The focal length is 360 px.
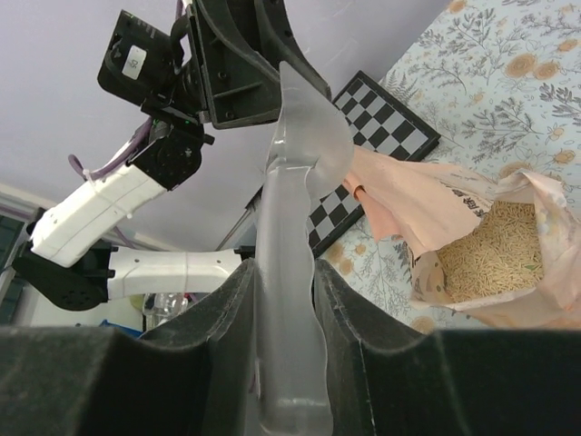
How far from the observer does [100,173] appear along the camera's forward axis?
1.338 feet

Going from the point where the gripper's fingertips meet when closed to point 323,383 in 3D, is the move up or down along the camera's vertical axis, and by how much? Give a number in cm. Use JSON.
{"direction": "down", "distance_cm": 3.4}

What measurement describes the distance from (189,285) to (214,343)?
51.1cm

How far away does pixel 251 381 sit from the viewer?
111 mm

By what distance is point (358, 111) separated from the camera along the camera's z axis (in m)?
0.720

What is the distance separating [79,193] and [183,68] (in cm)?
20.5

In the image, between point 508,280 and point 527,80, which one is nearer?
point 508,280

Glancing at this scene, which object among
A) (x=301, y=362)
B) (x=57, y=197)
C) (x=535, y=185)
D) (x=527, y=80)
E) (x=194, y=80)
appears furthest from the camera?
(x=57, y=197)

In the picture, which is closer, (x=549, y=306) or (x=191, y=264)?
(x=549, y=306)

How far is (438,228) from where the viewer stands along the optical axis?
25.1 cm

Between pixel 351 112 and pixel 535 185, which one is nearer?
pixel 535 185

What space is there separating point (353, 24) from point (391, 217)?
627 millimetres

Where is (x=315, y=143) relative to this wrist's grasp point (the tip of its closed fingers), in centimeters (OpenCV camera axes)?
(1.4, -5.8, 2.9)

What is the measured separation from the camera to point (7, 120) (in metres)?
0.650

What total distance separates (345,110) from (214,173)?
33.0 cm

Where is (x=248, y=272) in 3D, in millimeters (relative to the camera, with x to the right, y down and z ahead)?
(-15, 18, 127)

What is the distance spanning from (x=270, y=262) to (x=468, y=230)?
18.2 cm

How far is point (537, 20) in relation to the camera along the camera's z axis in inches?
20.71

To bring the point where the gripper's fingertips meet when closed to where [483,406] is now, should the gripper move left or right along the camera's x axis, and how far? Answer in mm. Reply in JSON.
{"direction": "right", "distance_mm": 18}

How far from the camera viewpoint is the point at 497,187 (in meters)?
0.284

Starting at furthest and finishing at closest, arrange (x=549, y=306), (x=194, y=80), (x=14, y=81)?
(x=14, y=81)
(x=194, y=80)
(x=549, y=306)

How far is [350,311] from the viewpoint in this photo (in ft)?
0.300

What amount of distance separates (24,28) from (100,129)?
0.632 ft

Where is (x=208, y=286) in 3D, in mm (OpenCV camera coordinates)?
(-130, 102, 561)

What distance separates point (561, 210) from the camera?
0.236 m

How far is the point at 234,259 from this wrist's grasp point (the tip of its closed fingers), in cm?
44.0

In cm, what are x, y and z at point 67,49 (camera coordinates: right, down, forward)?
(-38.5, -29.7, 60.7)
